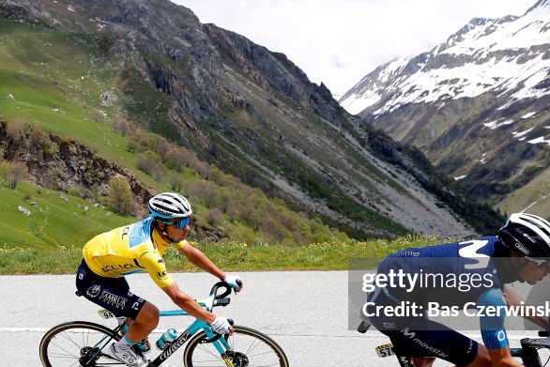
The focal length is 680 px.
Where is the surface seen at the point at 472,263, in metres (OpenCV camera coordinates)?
(1.71, 0.69, 5.95)

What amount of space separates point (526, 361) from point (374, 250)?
10812 millimetres

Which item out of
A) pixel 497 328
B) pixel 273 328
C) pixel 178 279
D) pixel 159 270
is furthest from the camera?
pixel 178 279

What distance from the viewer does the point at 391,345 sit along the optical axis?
651cm

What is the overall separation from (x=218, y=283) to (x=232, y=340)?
2.52 feet

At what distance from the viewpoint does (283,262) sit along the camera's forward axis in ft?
52.9

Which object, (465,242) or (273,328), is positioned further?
(273,328)

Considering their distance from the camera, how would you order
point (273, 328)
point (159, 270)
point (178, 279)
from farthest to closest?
1. point (178, 279)
2. point (273, 328)
3. point (159, 270)

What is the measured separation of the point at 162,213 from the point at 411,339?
3.07 meters

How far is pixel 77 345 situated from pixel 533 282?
549 cm

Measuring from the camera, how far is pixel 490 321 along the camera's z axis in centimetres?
566

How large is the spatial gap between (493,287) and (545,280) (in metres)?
8.02

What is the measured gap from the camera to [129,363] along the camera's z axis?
820 cm

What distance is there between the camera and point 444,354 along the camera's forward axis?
6095mm

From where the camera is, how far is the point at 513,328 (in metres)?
10.4

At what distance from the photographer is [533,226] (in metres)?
5.66

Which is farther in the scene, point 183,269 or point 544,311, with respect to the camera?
point 183,269

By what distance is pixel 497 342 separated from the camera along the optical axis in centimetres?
567

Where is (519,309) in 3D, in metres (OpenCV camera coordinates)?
(2.09, 1.08, 5.90)

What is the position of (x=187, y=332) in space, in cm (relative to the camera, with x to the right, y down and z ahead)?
(-106, 180, 815)

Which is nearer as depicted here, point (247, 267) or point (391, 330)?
point (391, 330)

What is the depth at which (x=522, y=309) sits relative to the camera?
5.90 m

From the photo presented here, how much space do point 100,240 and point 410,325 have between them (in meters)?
3.86
